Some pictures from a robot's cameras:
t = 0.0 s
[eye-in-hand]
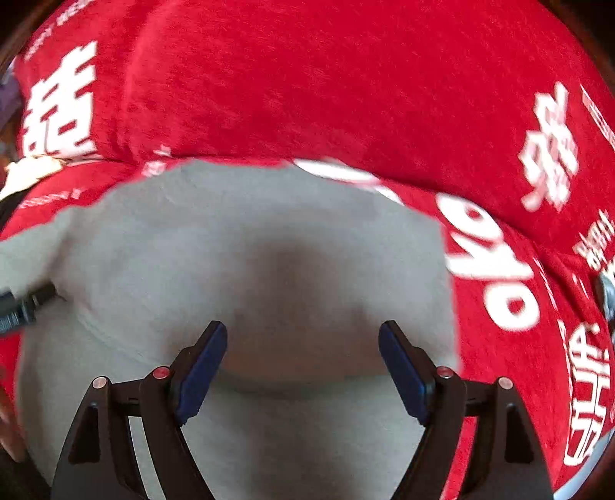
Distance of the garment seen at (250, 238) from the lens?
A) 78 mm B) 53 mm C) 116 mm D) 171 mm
D
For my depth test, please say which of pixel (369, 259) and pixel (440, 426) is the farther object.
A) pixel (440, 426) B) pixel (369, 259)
B
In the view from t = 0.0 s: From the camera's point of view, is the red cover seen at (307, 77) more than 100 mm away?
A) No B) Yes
B
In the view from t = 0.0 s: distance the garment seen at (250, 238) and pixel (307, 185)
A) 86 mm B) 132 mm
A
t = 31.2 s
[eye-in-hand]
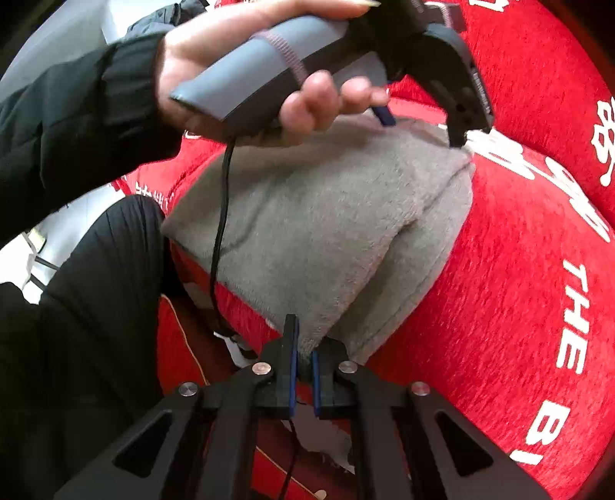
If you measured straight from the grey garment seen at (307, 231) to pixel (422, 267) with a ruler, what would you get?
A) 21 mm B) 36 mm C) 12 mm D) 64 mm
D
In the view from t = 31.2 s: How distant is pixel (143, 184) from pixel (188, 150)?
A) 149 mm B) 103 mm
A
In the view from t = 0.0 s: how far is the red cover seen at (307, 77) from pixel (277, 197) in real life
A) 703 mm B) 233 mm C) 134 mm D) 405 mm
C
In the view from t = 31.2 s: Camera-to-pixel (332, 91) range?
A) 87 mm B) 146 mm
A
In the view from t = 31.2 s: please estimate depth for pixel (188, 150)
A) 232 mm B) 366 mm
B
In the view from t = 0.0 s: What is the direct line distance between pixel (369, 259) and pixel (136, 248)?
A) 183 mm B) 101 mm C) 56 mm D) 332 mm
A
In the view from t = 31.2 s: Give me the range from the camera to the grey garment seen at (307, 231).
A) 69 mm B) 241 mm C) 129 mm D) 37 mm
C
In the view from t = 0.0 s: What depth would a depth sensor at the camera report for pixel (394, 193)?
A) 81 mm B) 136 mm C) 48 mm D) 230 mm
D
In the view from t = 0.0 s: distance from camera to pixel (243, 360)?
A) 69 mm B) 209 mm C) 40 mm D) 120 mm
D
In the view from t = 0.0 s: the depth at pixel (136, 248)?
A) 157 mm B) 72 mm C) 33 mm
A
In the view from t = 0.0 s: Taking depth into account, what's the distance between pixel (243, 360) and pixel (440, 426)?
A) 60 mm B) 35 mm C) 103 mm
C
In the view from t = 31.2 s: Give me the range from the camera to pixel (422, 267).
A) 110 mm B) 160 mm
A
